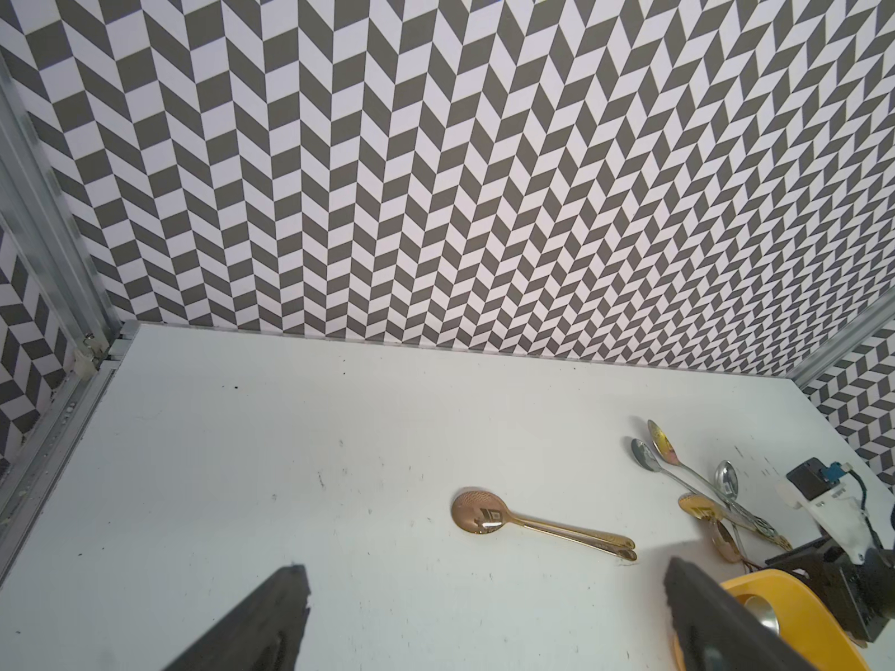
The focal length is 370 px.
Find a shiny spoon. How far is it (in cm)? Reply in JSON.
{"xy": [481, 513], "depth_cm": 38.6}
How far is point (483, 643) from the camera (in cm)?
32.1
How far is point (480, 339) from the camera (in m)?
0.551
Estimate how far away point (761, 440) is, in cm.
63.6
